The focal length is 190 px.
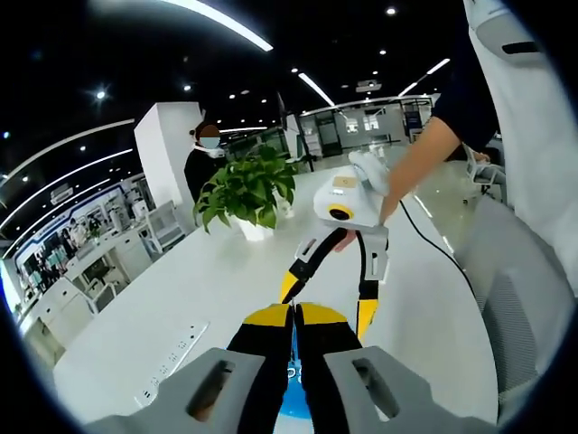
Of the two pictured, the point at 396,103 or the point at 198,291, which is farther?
the point at 396,103

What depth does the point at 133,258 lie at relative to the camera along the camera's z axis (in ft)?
5.56

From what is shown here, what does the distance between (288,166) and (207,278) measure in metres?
0.46

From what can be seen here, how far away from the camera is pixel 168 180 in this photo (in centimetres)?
263.1

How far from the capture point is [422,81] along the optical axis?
365.9cm

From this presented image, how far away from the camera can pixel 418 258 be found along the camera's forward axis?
0.38 m

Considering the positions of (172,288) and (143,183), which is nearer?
(172,288)

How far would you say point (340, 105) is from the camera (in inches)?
193.99

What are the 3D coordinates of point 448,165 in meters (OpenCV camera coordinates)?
(4.151, -1.402, 3.689)

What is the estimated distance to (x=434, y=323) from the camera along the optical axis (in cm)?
22.0

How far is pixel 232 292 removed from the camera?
0.46 meters

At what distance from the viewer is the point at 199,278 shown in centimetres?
55.4

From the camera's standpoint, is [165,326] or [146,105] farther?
[146,105]

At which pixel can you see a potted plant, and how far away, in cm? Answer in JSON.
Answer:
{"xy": [248, 190], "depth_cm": 55.1}

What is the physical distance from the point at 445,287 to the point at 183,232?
2598 mm

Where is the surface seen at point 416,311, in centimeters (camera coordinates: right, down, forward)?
(22.4, 16.9, 26.0)

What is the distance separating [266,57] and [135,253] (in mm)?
3614

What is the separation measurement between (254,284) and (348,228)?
0.34 metres
